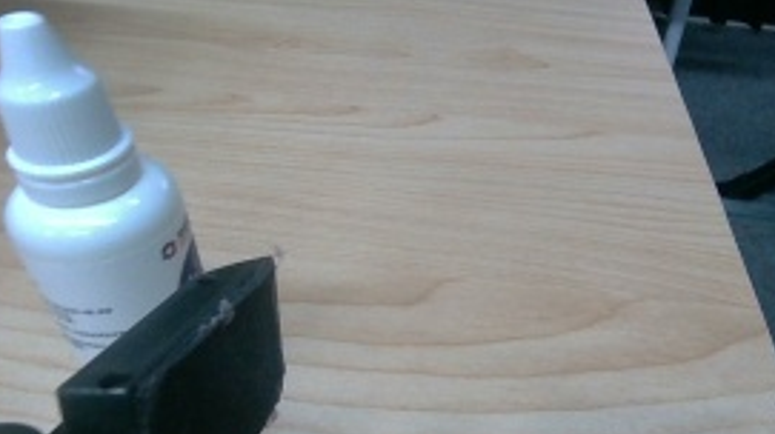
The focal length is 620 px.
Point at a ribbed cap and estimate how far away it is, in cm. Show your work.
Location: (70, 141)
Opposite edges: (35, 16), (77, 179)
Apparent size = sqrt((77 - 35)**2 + (179 - 16)**2) = 168 px
Actual size ~ 2.7 cm
Distance from the camera = focal length * actual size / apparent size = 620 * 2.7 / 168 = 10.0 cm
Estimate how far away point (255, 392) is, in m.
0.09
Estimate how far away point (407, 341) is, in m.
0.16
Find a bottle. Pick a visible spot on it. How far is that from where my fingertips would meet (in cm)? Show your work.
Where the fingertips would meet: at (520, 301), depth ~ 11.2 cm
Bottle: at (95, 209), depth ~ 11.3 cm
Ahead = object depth - fingertip depth = 11.3 - 11.2 = 0.1 cm
Right of the fingertips ~ -7.7 cm
Down from the fingertips ~ -1.7 cm
Total distance = sqrt(ahead**2 + right**2 + down**2) = sqrt(0.1**2 + (-7.7)**2 + (-1.7)**2) = 7.9 cm
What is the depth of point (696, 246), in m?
0.20
